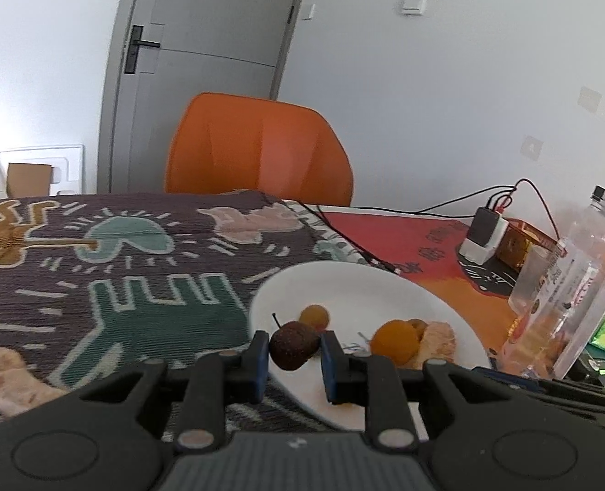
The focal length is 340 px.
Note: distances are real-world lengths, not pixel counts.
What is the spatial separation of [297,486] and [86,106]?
1.705m

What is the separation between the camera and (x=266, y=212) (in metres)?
0.509

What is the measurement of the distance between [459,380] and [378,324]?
0.242 m

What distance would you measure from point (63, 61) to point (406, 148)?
1.495 m

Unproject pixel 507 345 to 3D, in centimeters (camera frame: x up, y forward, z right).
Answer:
(-10.8, 31.6, 22.7)

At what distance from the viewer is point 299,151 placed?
2.801 feet

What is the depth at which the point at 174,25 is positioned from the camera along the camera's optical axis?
1.271 m

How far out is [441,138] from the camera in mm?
911

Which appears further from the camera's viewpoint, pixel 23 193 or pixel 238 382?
pixel 23 193

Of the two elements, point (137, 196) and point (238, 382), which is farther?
point (137, 196)

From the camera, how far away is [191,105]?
68.9 centimetres

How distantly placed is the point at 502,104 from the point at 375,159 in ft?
1.676

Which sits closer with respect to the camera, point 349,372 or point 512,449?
point 512,449

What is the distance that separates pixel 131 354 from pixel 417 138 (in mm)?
998

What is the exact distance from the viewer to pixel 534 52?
60.9 cm

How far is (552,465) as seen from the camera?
4.1 cm

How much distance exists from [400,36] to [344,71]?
1.022ft

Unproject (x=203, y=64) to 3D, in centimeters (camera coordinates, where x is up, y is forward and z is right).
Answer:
(88.1, 144.5, -47.7)

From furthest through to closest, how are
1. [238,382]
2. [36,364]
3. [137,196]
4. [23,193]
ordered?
[23,193] → [137,196] → [36,364] → [238,382]

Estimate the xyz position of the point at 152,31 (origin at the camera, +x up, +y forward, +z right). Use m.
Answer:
(0.990, 1.235, -0.683)

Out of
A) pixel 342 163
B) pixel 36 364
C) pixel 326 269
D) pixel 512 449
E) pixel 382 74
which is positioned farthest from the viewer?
pixel 382 74

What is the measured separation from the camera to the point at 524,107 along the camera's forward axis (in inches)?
26.36

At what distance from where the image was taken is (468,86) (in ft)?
2.631
